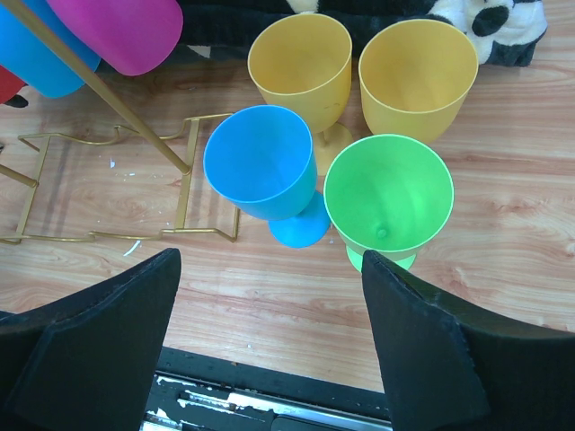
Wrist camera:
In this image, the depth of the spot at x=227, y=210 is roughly 439 mm.
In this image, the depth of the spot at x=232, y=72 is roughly 505 mm.
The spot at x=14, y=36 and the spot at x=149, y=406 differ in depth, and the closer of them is the spot at x=14, y=36.
